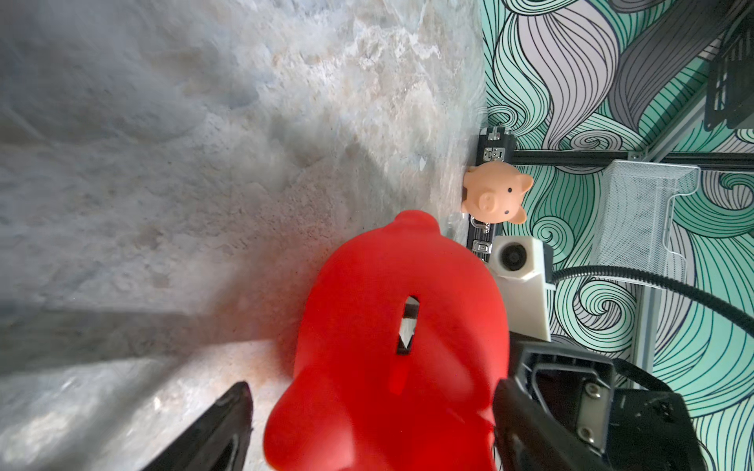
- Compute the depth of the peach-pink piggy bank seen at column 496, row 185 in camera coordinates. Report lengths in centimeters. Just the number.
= 45.4
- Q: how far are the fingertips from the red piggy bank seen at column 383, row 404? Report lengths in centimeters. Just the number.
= 0.6
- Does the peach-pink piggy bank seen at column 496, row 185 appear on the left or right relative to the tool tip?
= right
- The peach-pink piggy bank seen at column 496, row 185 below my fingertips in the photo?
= no
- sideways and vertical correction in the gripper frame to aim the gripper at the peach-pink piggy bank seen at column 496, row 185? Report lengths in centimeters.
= right by 21.5, down by 3.8
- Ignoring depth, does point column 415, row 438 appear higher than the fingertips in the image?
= no
